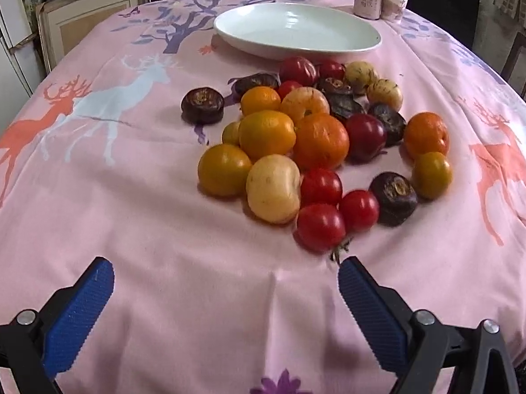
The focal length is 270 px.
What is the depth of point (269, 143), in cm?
18.5
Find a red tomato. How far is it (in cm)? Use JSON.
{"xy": [319, 223], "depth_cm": 15.5}
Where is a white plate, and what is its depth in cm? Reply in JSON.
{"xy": [265, 30], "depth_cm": 39.7}
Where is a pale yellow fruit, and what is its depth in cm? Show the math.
Location: (275, 176)
Opposite edges: (272, 223), (273, 155)
Size in pixels = sqrt((273 - 272)**2 + (223 - 155)**2) = 68 px
Actual size ~ 4.3 cm
Depth = focal length * actual size / size in pixels = 270 * 4.3 / 68 = 17.1 cm
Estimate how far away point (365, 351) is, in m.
0.10
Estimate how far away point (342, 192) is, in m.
0.17
